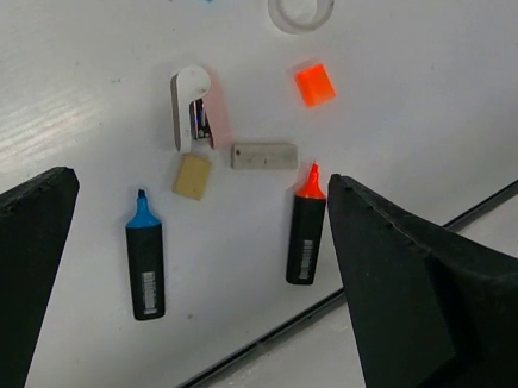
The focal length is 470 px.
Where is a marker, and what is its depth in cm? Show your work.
Pixel: (144, 229)
Endpoints: (140, 189), (151, 317)
Apparent span = sqrt((151 - 140)^2 + (317 - 189)^2) = 128 px
True span ≈ 9.8 cm
Distance from the camera = focal length * true span / apparent span = 470 * 9.8 / 128 = 36.0 cm
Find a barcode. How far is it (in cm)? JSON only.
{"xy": [306, 243], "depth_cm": 38.2}
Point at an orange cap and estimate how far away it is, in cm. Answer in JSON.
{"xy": [309, 191], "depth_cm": 38.8}
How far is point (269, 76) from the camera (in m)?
0.389
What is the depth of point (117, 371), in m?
0.359
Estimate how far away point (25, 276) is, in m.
0.115
